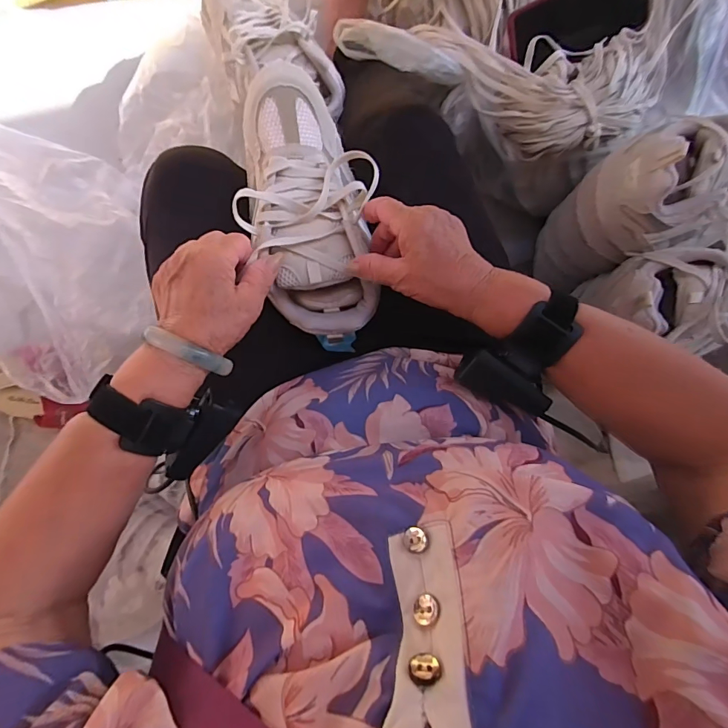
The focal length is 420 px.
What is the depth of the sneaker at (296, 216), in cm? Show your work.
Edge pixels: (302, 69), (301, 329)
Actual size parallel to the image plane: about 23.6 cm
Size in the image = sqrt((302 - 301)^2 + (329 - 69)^2) = 260 px
Distance = focal length * actual size / size in the image = 420 * 23.6 / 260 = 38.1 cm
